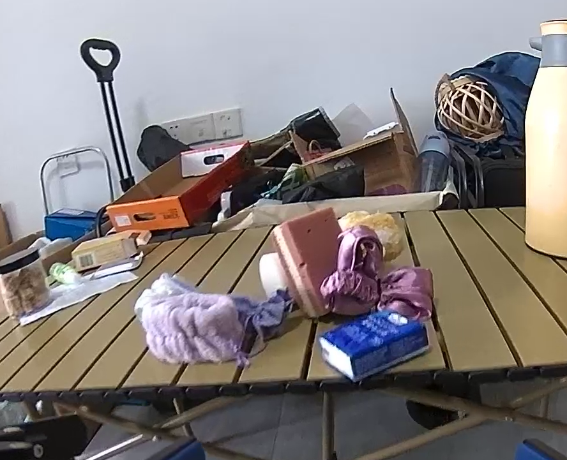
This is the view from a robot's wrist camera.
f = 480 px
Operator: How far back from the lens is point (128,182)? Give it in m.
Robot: 1.29 m.
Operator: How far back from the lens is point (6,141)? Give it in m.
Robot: 1.58 m.
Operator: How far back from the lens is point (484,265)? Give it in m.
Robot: 0.56 m.
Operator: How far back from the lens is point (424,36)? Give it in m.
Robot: 1.30 m.
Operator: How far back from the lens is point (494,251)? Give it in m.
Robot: 0.61 m.
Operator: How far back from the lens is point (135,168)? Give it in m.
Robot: 1.51 m.
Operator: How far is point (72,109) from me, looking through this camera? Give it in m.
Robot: 1.52 m.
